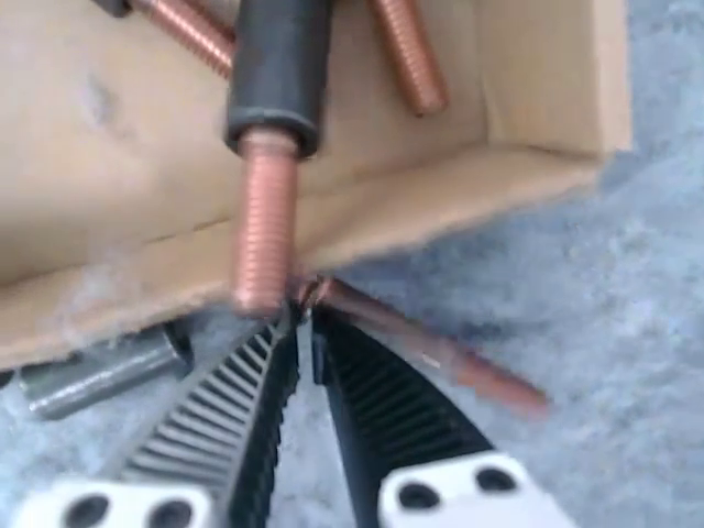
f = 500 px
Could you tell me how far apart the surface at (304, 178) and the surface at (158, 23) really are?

~0.04 m

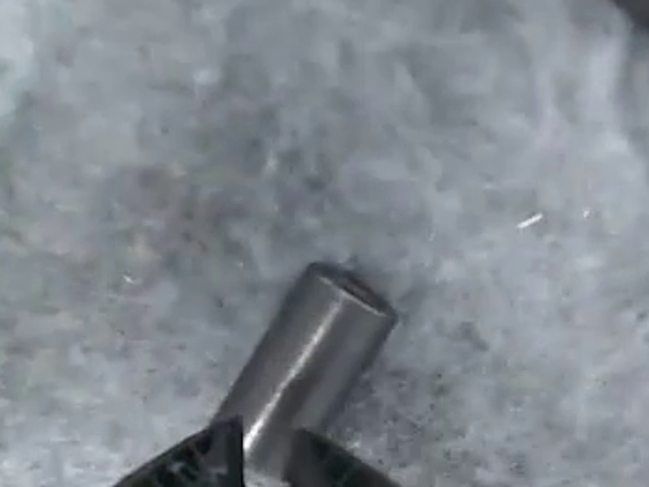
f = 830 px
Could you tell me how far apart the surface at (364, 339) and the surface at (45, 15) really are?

~0.08 m

